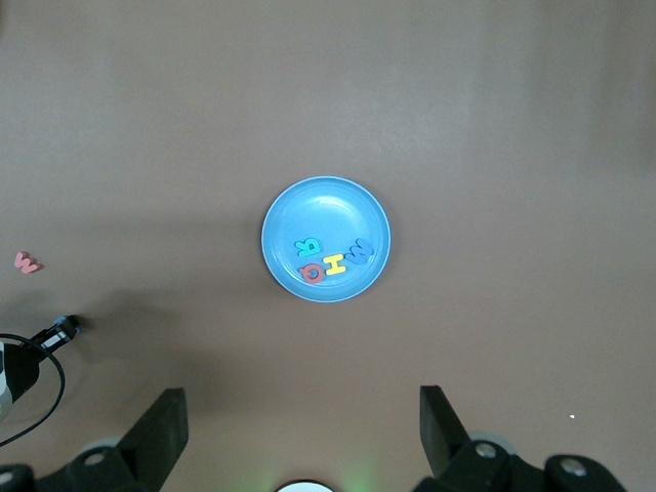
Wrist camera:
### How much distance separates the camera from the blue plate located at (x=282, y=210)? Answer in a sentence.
From the viewpoint of this photo, the blue plate located at (x=282, y=210) is 0.611 meters away.

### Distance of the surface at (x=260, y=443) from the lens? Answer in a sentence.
Seen from the camera, the surface at (x=260, y=443) lies at a depth of 0.704 meters.

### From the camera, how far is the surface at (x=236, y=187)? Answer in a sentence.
The z-distance from the camera to the surface at (x=236, y=187) is 0.615 meters.

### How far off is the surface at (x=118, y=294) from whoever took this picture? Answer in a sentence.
The estimated depth of the surface at (x=118, y=294) from the camera is 0.646 meters.

